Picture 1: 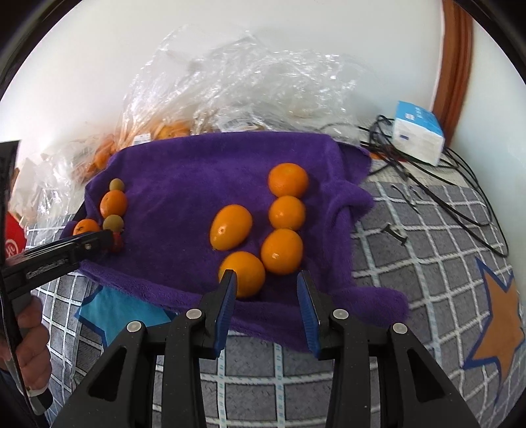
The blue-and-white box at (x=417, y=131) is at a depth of 22.0 centimetres.
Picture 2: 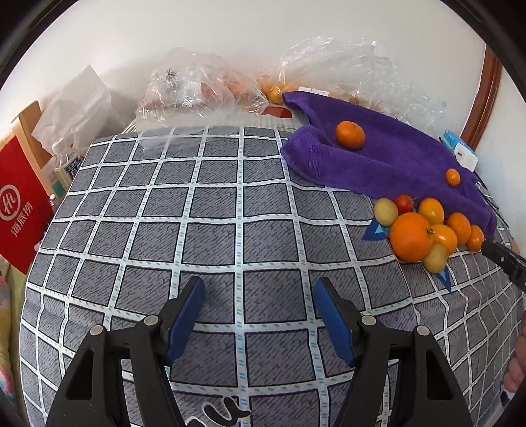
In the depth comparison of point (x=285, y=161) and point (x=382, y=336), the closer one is point (x=382, y=336).
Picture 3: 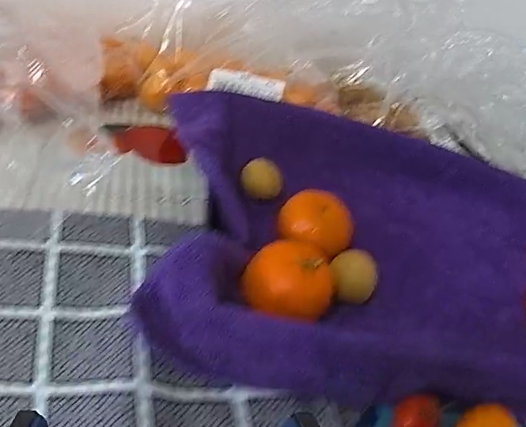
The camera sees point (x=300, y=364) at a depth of 19.2 centimetres.
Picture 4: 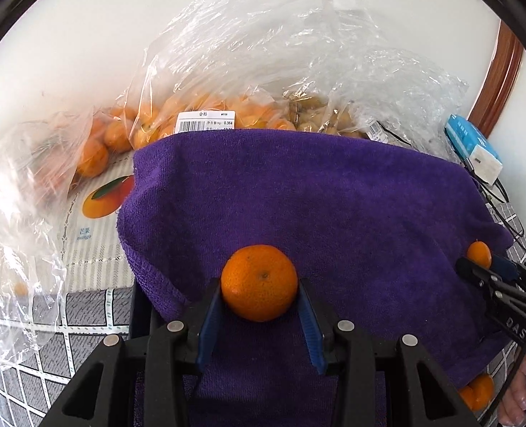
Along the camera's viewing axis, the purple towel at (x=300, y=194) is 17.2 centimetres out.
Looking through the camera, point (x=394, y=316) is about 11.9 centimetres away.
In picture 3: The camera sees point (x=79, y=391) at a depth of 17.3 centimetres.
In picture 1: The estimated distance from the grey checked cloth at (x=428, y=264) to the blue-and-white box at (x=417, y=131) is 20.5 centimetres.
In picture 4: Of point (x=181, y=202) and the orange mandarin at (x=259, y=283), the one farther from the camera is point (x=181, y=202).
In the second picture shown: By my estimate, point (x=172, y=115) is 21.8 centimetres from the camera.
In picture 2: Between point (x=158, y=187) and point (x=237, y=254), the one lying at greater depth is point (x=158, y=187).
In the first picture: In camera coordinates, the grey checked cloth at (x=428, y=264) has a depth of 14.6 centimetres.
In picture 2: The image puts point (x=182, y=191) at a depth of 16.5 centimetres.
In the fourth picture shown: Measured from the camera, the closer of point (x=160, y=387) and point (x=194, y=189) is point (x=160, y=387).
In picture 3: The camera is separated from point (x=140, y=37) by 36.5 centimetres.
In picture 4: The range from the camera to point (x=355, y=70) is 20.7 centimetres.
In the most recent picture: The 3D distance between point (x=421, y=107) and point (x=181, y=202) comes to 33.8 centimetres.
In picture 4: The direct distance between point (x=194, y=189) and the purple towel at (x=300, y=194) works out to 8.1 centimetres.
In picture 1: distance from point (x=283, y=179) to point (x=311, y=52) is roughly 20.7 centimetres
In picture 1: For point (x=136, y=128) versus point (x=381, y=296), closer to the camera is point (x=381, y=296).
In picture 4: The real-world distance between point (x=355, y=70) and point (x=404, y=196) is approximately 15.9 centimetres.
